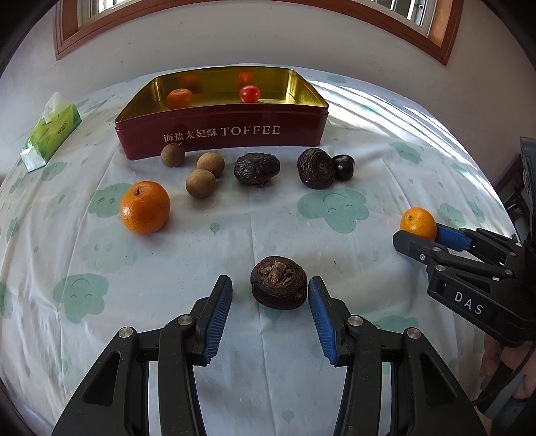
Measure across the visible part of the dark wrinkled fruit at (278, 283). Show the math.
Real size ≈ 3.2 cm
Opposite edges: (278, 256), (278, 310)
Size in the image = 310 - 256 = 54 px
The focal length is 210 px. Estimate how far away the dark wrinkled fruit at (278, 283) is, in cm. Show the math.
Distance = focal length × real size / size in the image = 210 × 3.2 / 54 = 12.4 cm
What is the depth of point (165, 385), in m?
0.041
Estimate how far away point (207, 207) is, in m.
0.161
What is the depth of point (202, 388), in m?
0.090
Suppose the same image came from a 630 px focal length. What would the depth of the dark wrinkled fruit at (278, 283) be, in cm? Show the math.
Distance = focal length × real size / size in the image = 630 × 3.2 / 54 = 37.3 cm
